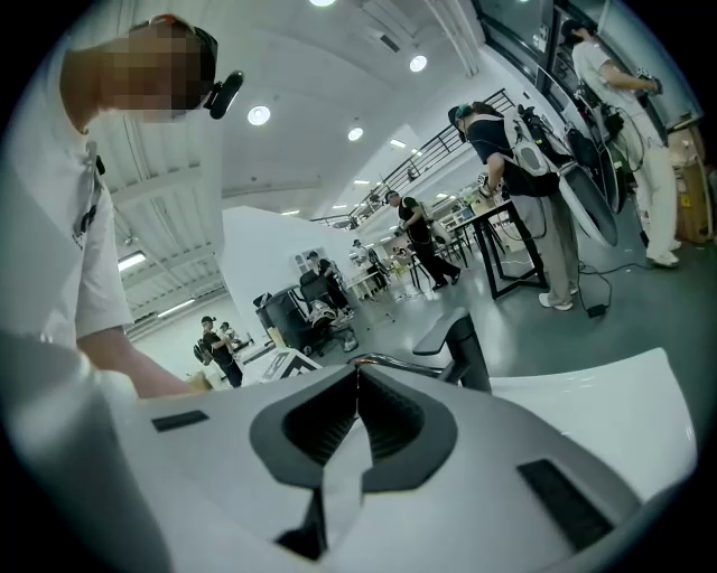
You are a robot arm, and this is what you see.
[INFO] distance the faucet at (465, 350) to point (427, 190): 6.3 m
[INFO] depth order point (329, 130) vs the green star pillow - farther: No green star pillow in view
